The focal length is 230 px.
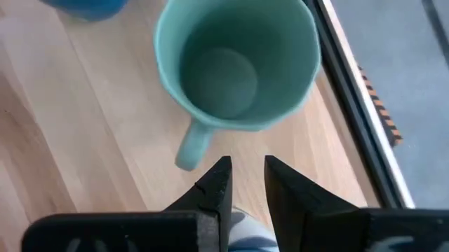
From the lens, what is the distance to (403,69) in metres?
1.25

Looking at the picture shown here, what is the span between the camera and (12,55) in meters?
0.23

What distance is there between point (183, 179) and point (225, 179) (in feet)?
0.45

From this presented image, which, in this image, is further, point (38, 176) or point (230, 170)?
point (38, 176)

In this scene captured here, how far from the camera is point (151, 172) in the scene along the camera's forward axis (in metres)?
0.20

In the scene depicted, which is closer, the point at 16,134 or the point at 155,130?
the point at 155,130

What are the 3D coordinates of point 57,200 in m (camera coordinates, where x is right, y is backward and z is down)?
(-0.177, -0.232, 0.076)

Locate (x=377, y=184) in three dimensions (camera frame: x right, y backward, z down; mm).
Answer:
(175, -265, 69)

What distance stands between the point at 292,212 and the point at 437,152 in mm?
1646

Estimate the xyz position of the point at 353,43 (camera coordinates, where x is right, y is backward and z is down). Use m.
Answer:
(0.663, -1.199, -0.442)

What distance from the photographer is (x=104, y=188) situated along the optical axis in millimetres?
239

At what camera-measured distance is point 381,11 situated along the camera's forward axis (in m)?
1.24

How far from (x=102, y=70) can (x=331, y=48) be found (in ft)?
0.79

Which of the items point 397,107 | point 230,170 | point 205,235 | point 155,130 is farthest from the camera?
point 397,107

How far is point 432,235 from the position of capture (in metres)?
0.04

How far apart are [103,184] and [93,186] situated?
1.0 cm

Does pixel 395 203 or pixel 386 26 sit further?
pixel 386 26

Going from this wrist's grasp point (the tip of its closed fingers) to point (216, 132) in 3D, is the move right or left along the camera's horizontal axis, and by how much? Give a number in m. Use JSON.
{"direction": "left", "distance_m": 0.022}

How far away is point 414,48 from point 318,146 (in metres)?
1.48

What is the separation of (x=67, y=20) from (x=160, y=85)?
0.325ft

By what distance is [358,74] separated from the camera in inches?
10.53

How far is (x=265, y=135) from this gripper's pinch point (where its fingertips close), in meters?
0.11

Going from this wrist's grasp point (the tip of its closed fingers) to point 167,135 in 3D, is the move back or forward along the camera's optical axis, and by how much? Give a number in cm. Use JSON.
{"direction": "forward", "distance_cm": 9.7}

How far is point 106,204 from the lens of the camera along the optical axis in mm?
238

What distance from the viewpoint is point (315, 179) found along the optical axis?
0.730ft

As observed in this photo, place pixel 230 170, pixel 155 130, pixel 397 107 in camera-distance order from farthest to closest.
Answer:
1. pixel 397 107
2. pixel 155 130
3. pixel 230 170

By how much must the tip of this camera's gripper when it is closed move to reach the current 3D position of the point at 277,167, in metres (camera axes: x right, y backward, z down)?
(0.009, 0.018, -0.002)
